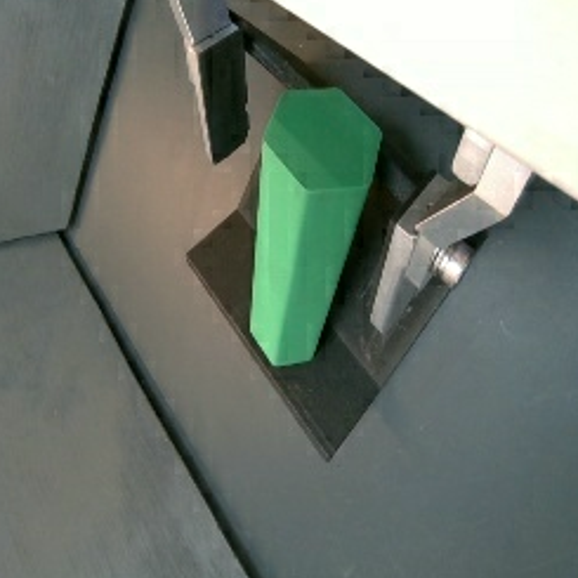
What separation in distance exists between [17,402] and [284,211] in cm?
29.4

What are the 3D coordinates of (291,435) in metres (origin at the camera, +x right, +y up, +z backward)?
(0.001, -0.071, -0.237)

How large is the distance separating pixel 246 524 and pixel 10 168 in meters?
0.300

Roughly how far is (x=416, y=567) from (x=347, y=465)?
2.08 inches

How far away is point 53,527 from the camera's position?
26.5cm

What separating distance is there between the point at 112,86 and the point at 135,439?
8.49 inches

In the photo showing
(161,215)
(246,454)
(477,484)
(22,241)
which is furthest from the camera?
(22,241)

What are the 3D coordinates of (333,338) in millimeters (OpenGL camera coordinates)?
(25, -21, -205)

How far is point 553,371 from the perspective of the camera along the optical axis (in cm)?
16.2

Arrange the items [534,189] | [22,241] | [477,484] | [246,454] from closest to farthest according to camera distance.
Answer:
1. [534,189]
2. [477,484]
3. [246,454]
4. [22,241]

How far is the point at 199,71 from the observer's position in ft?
0.455

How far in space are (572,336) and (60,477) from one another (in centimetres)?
33.2

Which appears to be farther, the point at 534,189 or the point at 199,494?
the point at 199,494

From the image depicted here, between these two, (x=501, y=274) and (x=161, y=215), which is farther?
(x=161, y=215)

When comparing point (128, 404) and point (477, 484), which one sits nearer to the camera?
point (477, 484)

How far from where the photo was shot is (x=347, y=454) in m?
0.217

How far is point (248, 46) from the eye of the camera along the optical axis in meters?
0.152

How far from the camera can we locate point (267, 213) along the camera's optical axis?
132mm

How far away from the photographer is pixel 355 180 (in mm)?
114

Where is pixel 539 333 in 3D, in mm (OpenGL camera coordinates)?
(110, -15, -163)

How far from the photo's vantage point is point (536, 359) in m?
0.164

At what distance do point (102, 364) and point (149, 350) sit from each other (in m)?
0.043

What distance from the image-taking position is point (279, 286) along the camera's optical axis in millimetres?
149
